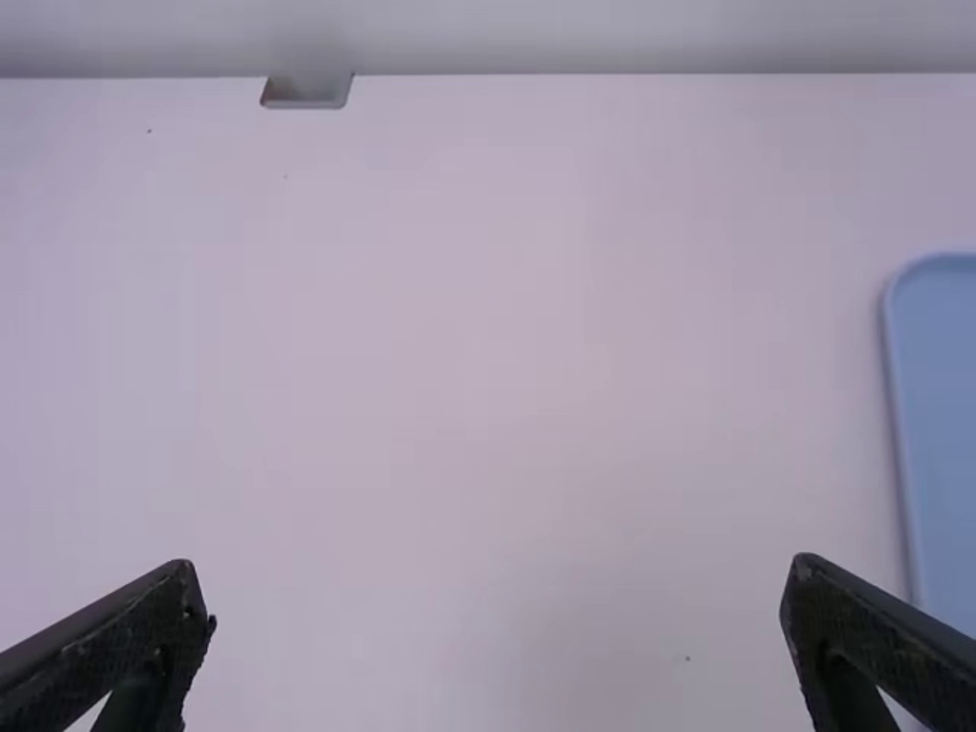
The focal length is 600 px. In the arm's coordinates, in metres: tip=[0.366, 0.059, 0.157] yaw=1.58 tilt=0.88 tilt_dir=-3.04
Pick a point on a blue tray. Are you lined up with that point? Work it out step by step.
Blue tray: pixel (931, 301)
Where the gripper would land if lowered straight down: (546, 623)
Error right in the picture ≈ 0.203 m
Error up in the picture ≈ 0.150 m
Picture right, in the arm's axes = (cos(yaw), sin(yaw)) = (cos(1.58), sin(1.58)) = (-0.009, 1.000)
Picture up, in the arm's axes = (-sin(yaw), cos(yaw)) = (-1.000, -0.009)
Move = error right × picture right + error up × picture up = 0.203 × (-0.009, 1.000) + 0.150 × (-1.000, -0.009) = (-0.152, 0.202) m
Target = tip + move = (0.366, 0.059) + (-0.152, 0.202) = (0.214, 0.261) m
Distance to move = √((-0.152)² + 0.202²) = 0.253 m
Lined up (within 0.02 m)? 0.253 ≥ 0.02, so no
